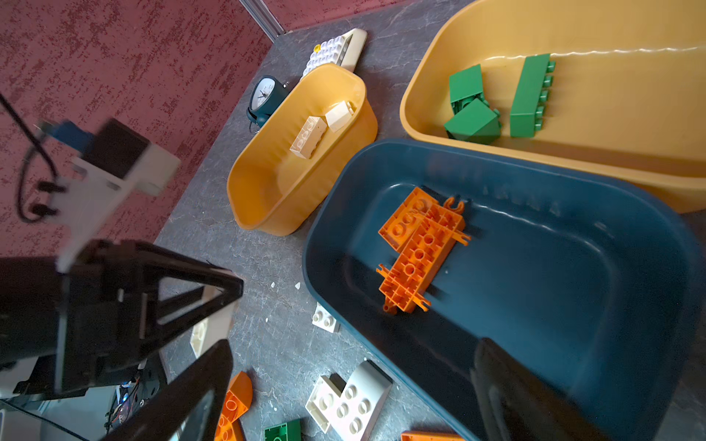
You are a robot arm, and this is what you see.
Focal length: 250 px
Which of the gripper's sides, right or left, faces the orange brick seen at (x=405, y=221) from the wrist camera's view? right
To push the orange beam seen at (x=420, y=251) toward the gripper, which side of it should your hand go on, right or left, as seen from the camera? right
